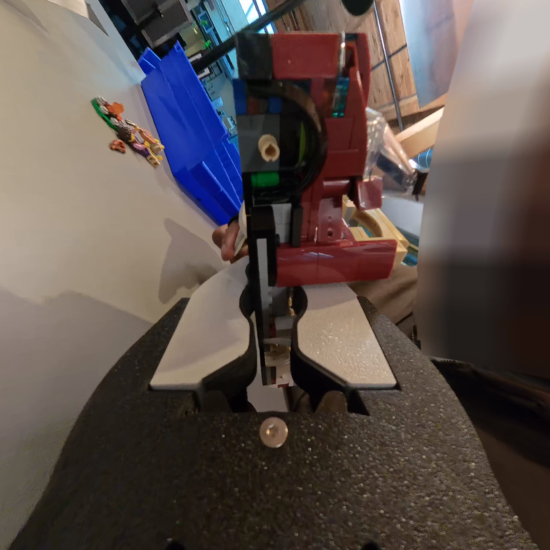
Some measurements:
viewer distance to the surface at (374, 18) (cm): 317.0
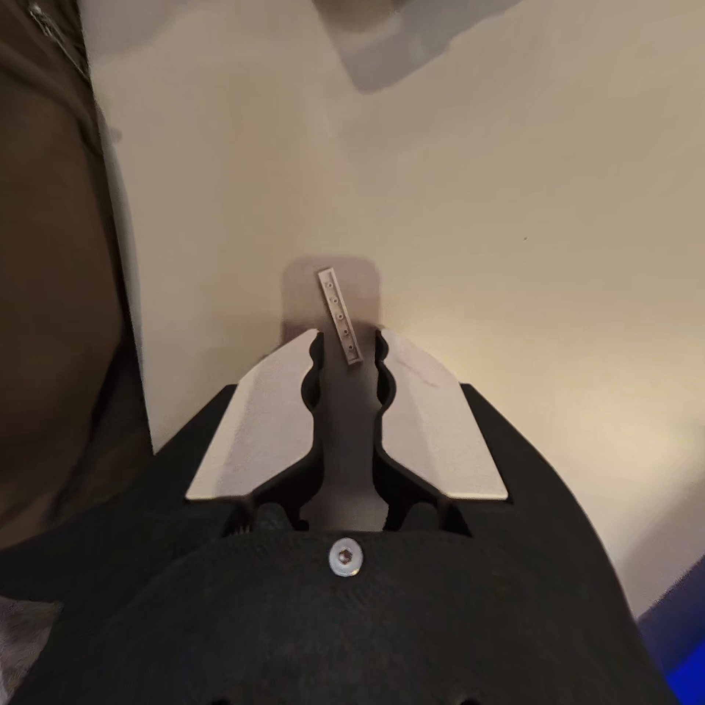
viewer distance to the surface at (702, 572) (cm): 13.8
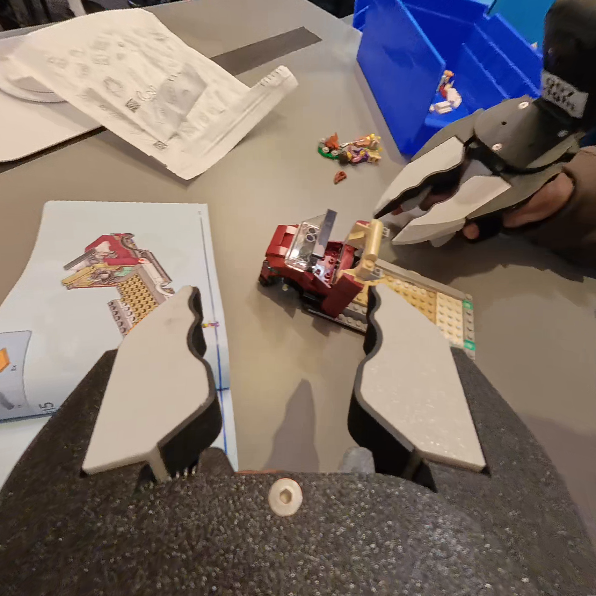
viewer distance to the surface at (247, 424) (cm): 18.6
